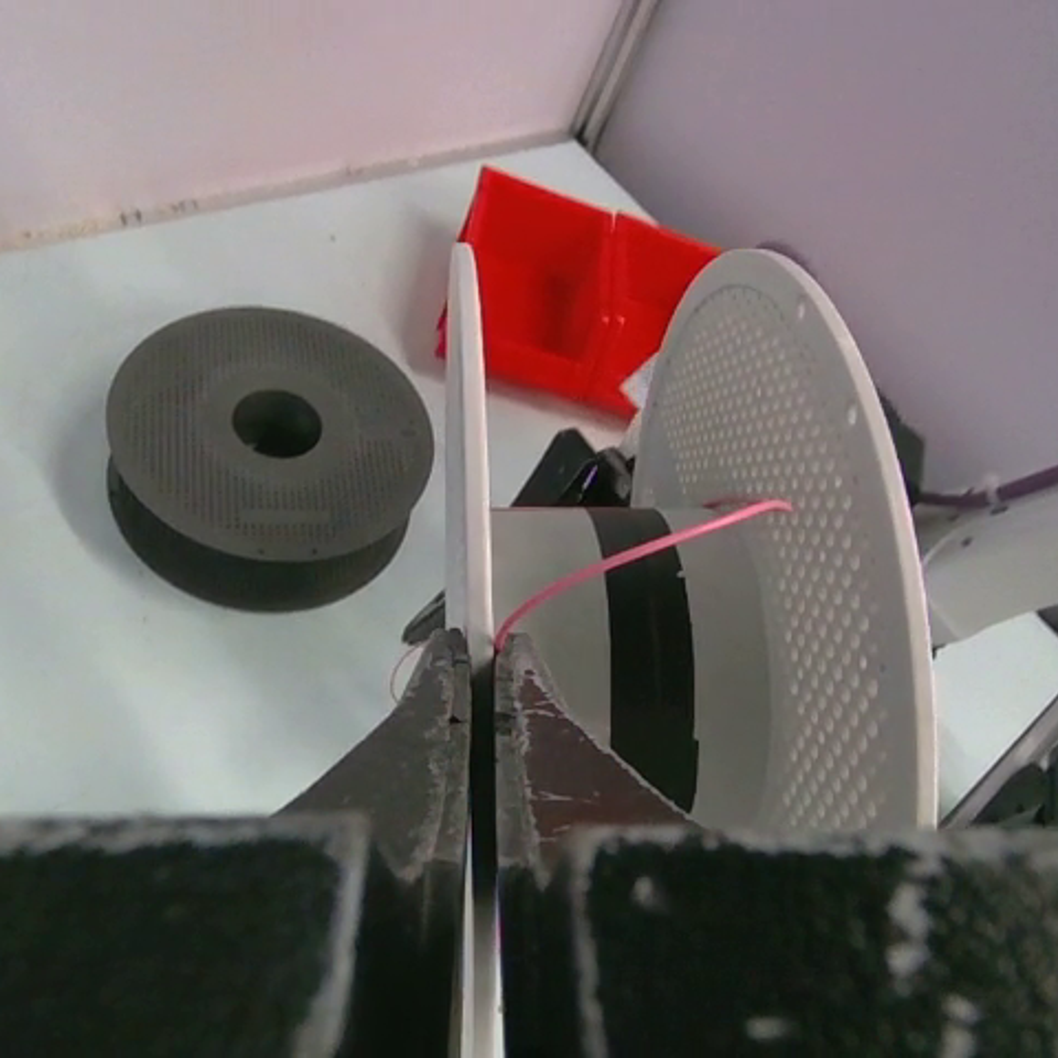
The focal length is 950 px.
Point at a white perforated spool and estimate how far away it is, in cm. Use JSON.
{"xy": [761, 419], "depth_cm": 19.0}
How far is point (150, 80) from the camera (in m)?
0.679
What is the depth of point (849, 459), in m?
0.160
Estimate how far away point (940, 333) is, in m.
0.852
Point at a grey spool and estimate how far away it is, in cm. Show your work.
Pixel: (267, 417)
Edges: (270, 309), (270, 609)
Size in pixels = 609 − 309 = 300 px
Actual size ≈ 20.2 cm
Depth = focal length × actual size / size in pixels = 950 × 20.2 / 300 = 64.0 cm
